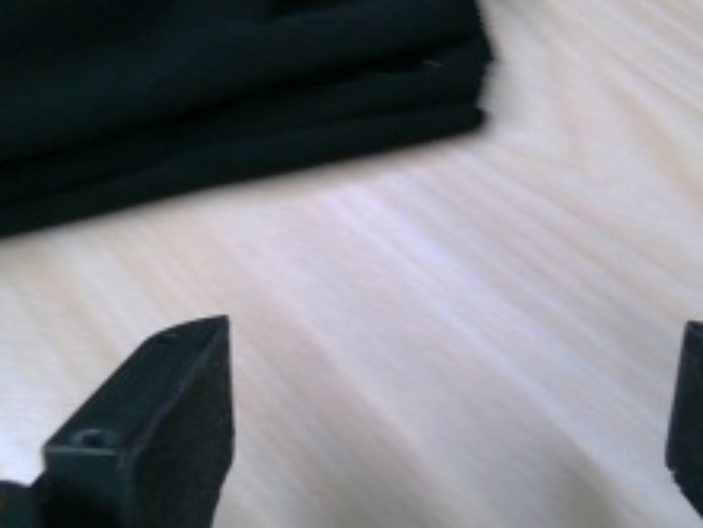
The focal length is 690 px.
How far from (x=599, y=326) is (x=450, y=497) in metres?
0.045

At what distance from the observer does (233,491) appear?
0.123 metres

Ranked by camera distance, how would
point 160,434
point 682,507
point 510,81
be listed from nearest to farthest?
point 160,434 < point 682,507 < point 510,81

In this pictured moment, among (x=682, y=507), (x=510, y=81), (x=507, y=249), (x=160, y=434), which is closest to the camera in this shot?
(x=160, y=434)

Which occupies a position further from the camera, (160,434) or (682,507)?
(682,507)

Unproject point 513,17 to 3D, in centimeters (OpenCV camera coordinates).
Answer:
(4.1, -6.1, 17.5)

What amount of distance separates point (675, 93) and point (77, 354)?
0.144 meters

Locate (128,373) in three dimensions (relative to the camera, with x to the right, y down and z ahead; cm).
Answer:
(-2.5, 1.3, 7.9)

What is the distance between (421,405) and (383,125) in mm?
63

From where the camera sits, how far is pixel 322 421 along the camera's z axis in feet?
0.420

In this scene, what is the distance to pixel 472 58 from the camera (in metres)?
0.157

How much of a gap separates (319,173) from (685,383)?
0.090 metres

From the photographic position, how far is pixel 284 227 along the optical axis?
149 millimetres

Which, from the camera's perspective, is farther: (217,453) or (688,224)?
(688,224)

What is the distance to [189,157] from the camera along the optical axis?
0.499 ft

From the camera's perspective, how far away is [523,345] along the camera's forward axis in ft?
0.435

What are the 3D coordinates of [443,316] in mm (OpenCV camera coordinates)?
(18, 11, 137)

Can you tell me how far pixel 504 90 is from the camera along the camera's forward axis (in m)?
0.164

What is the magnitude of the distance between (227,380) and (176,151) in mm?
74

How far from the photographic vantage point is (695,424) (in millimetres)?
88

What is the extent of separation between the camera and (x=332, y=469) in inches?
4.87

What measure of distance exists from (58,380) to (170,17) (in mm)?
76

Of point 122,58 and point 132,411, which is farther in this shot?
point 122,58
